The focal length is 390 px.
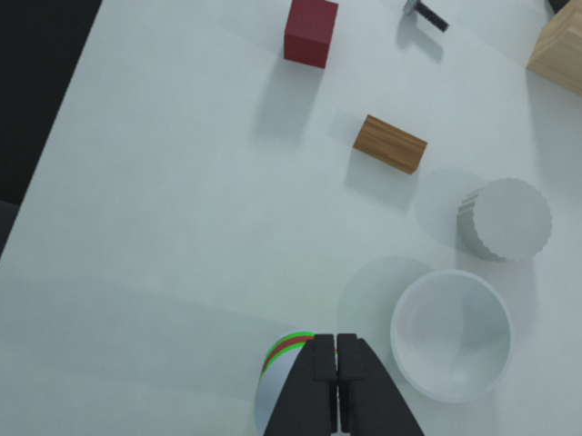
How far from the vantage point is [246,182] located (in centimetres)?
28.1

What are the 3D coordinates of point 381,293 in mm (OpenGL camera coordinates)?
(64, -53, -270)

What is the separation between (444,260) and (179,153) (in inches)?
8.03

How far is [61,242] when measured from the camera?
0.272m

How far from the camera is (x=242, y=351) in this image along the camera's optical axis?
0.863 feet

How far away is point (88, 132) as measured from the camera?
285 mm

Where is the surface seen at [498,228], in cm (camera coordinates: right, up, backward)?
(14.1, -0.7, -25.3)

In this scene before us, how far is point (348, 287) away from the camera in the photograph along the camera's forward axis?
0.271m

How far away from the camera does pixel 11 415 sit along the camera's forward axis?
255mm

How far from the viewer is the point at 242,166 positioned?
0.283 meters

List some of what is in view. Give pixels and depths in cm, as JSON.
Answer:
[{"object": "bolt", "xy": [426, 14], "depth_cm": 29.3}, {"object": "cap", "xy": [505, 221], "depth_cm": 25.4}, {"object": "cube", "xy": [309, 32], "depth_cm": 26.6}, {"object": "block", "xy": [390, 144], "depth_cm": 27.3}, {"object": "bowl", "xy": [452, 336], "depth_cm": 26.2}]

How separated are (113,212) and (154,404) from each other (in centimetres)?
12.9

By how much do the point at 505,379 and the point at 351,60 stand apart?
0.850ft

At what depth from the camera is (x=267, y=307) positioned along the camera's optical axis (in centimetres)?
26.8

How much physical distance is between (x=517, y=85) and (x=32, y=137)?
0.720 meters
